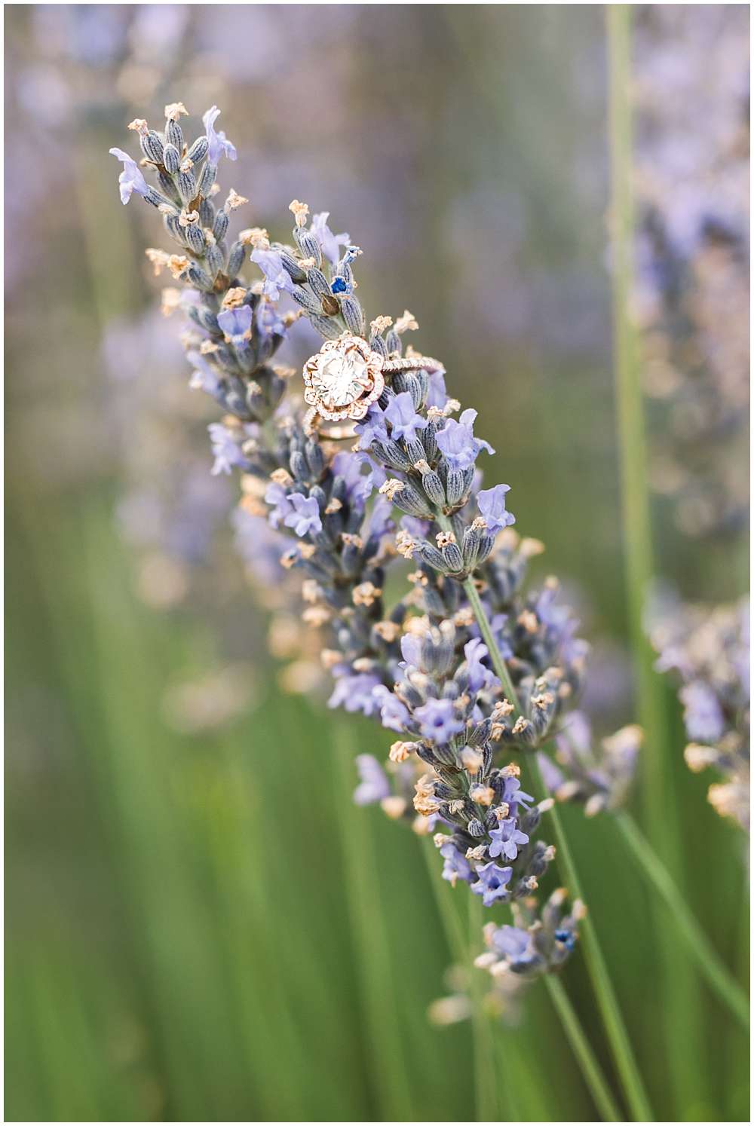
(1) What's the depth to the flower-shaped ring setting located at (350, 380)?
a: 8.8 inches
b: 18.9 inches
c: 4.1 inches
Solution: a
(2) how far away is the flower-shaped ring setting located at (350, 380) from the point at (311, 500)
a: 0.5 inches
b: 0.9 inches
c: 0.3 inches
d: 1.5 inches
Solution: b
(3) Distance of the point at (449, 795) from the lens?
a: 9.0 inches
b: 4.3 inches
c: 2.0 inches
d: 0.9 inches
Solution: a
